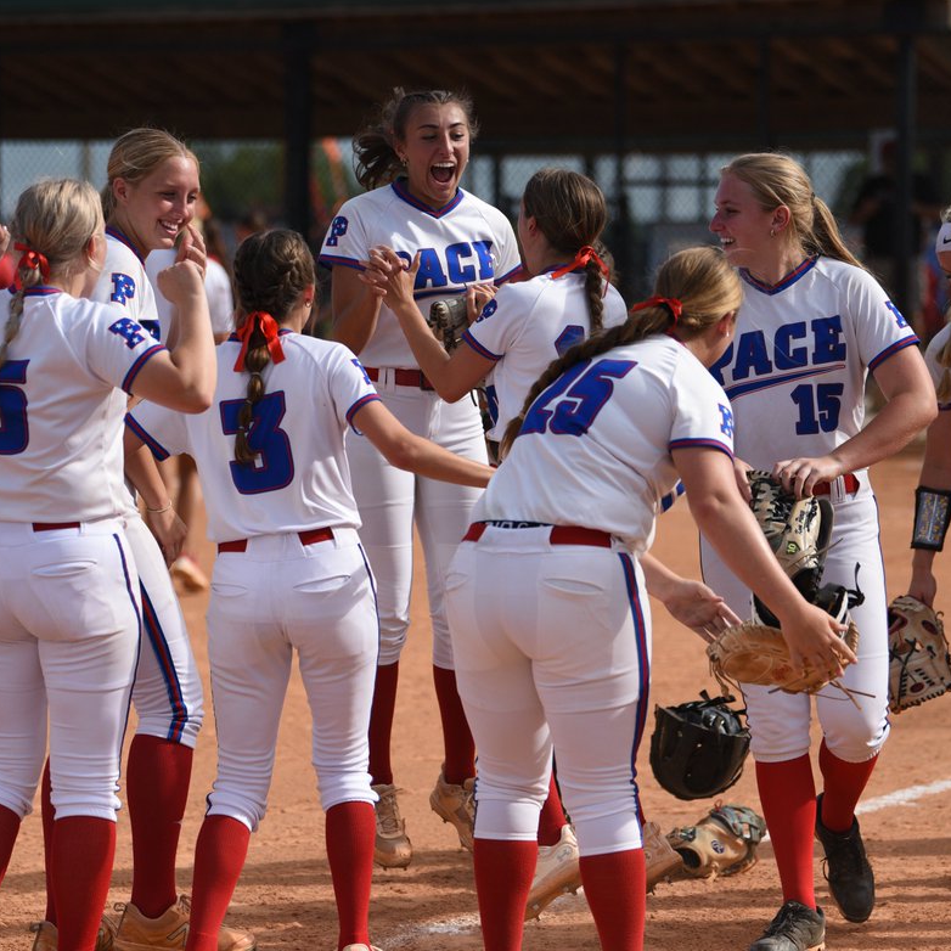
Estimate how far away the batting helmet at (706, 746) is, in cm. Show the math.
Edge pixels: (704, 691), (703, 799)
Real size ≈ 27.1 cm
Apparent size = √((704 - 703)² + (799 - 691)²) = 108 px
Focal length ≈ 3280 px
Distance = focal length · real size / apparent size = 3280 · 27.1 / 108 = 823.0 cm
